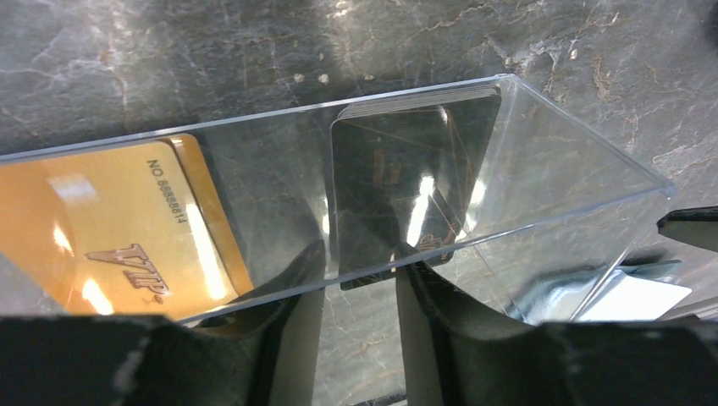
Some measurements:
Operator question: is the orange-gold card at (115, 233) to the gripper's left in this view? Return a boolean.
True
